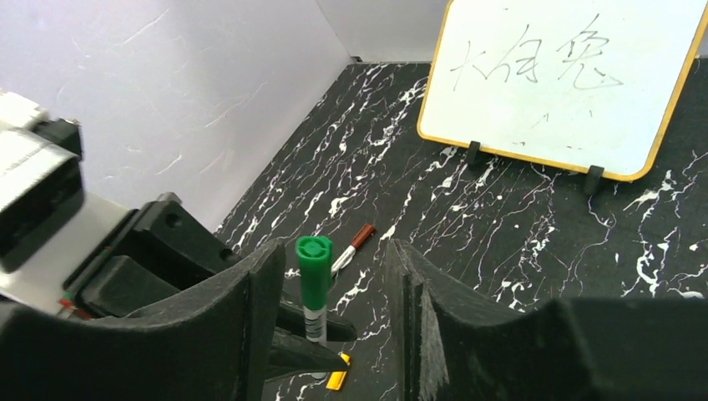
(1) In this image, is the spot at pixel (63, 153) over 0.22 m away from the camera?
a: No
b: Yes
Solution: a
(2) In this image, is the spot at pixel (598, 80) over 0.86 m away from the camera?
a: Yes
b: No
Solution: b
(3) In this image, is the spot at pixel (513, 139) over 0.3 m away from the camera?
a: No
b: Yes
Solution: b
